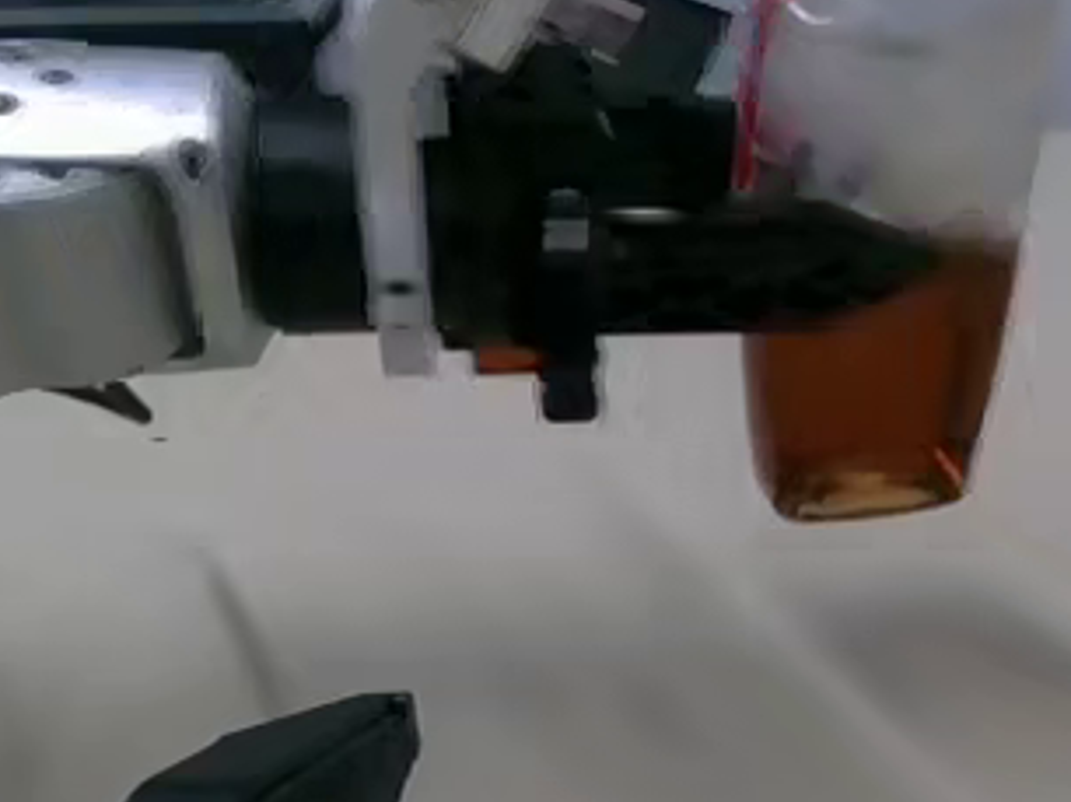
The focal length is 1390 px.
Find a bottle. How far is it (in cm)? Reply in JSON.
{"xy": [904, 26], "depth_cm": 27.5}
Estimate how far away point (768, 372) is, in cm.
33.9
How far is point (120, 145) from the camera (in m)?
0.264
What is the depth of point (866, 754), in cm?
34.7
